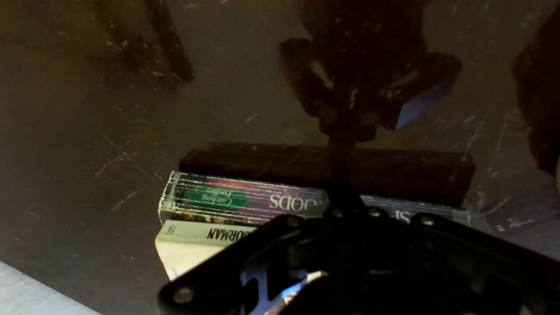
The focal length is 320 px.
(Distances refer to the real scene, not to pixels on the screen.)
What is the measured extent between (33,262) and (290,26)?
336mm

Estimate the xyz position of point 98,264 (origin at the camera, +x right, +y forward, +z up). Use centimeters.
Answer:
(-16.6, 29.0, -9.4)

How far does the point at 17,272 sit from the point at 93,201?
0.634 ft

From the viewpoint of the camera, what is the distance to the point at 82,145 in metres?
0.194

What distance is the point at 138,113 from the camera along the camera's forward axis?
0.172m

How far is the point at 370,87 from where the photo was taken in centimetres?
14.2

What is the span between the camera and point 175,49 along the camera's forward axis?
0.145 metres

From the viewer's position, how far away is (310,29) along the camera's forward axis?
130mm

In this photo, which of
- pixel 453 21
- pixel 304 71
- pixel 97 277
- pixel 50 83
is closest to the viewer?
pixel 453 21

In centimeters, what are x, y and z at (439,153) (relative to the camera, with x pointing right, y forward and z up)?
(7.7, 15.8, 0.3)

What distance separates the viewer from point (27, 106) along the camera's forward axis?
18.0cm

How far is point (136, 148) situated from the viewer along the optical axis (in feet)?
0.617

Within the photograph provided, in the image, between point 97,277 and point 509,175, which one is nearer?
point 509,175

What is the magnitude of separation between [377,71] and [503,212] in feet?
0.366

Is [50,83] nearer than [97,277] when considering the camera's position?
Yes

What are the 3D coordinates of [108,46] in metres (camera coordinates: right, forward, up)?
(-0.081, 0.149, 0.053)

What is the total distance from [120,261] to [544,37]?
31.7 cm

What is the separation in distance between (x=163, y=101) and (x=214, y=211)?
6.3 centimetres

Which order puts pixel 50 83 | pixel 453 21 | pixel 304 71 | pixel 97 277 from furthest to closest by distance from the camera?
pixel 97 277
pixel 50 83
pixel 304 71
pixel 453 21

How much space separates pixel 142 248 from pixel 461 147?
0.778 feet

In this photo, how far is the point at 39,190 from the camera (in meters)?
0.230

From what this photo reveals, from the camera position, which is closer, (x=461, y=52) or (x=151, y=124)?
(x=461, y=52)

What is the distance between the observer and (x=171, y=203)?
178mm
